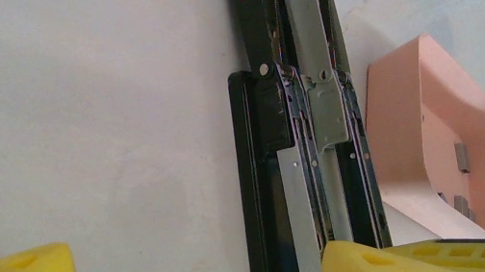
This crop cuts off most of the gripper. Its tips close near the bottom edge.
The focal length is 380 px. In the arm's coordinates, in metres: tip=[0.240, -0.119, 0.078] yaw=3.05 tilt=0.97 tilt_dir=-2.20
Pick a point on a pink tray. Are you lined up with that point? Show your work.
Pink tray: pixel (408, 132)
Where the gripper would land if lowered straight down: (94, 259)
Offset right in the image ≈ 0.191 m
Offset up in the image ≈ 0.075 m
Image right, in the arm's axes = (cos(yaw), sin(yaw)) = (cos(3.05), sin(3.05)) = (-0.996, 0.091)
Image up, in the arm's axes = (-sin(yaw), cos(yaw)) = (-0.091, -0.996)
Move = offset right × image right + offset up × image up = 0.191 × (-0.996, 0.091) + 0.075 × (-0.091, -0.996) = (-0.197, -0.057) m
Target = tip + move = (0.240, -0.119) + (-0.197, -0.057) = (0.043, -0.176) m
Length of the move = √((-0.197)² + (-0.057)²) = 0.205 m
Lined up (within 0.02 m)? 0.205 ≥ 0.02, so no
